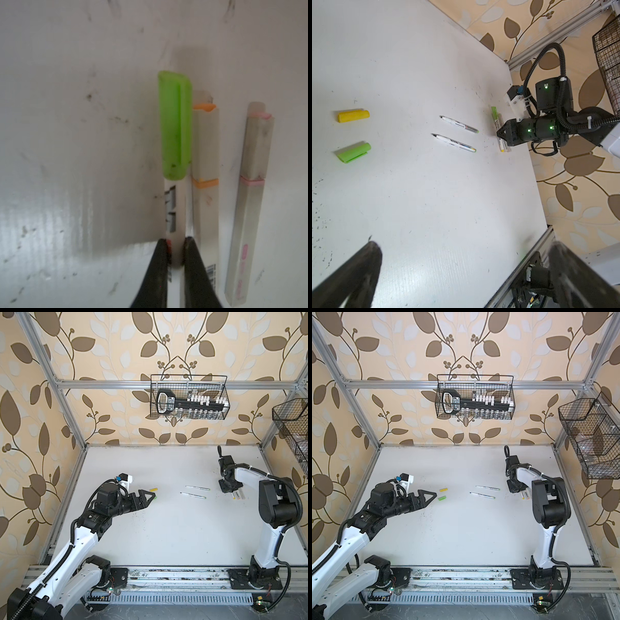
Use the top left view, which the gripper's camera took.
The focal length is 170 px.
Question: What lateral offset separates the orange-banded pen at (x=205, y=213) from the gripper's fingertips? Use a full sentence.
Answer: The off-center distance of the orange-banded pen at (x=205, y=213) from the gripper centerline is 1.9cm right.

Question: How long is a straight line from the fingertips to the green-capped pen at (x=173, y=208)? Use a full sentence.
Answer: The green-capped pen at (x=173, y=208) is located 2.8cm from the end effector's fingertips.

Question: From the wrist camera view, how far is the pink-banded pen at (x=247, y=213) from the fingertips? Use a full sentence.
Answer: Right now, the pink-banded pen at (x=247, y=213) is 5.3cm from the gripper tips.

